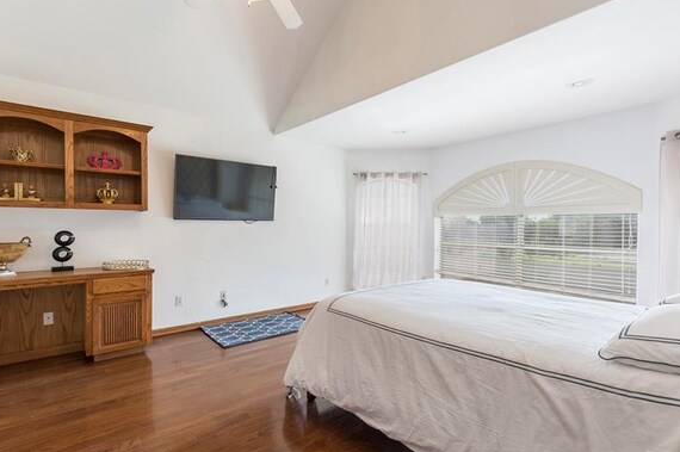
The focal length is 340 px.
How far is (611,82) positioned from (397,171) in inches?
112

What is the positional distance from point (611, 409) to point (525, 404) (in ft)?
0.92

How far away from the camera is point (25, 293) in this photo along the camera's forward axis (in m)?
3.07

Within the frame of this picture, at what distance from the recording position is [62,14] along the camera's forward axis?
2832 millimetres

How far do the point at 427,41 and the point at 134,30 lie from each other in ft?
8.47

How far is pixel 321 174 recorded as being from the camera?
17.3 ft

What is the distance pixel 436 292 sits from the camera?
252cm

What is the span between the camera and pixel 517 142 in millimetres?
4209

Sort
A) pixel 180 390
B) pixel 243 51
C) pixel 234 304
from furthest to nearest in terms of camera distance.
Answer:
pixel 234 304, pixel 243 51, pixel 180 390

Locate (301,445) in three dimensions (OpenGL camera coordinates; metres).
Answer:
(-0.22, -1.24, -1.90)

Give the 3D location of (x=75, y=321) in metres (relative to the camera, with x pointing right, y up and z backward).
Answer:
(-2.56, -0.93, -3.31)

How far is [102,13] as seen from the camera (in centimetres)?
291

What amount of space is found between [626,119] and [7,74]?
229 inches

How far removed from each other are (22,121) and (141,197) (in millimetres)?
1102

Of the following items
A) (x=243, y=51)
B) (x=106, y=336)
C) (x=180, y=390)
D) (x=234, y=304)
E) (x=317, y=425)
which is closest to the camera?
(x=317, y=425)

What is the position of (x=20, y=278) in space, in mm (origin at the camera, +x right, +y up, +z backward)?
(-2522, -418, -2710)

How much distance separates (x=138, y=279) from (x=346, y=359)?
2.28 meters

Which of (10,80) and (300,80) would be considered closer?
(10,80)

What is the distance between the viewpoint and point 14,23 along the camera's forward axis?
9.18ft

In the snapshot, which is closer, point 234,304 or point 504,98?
point 504,98

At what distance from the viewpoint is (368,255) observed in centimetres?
535

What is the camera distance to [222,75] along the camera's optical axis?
3.79m
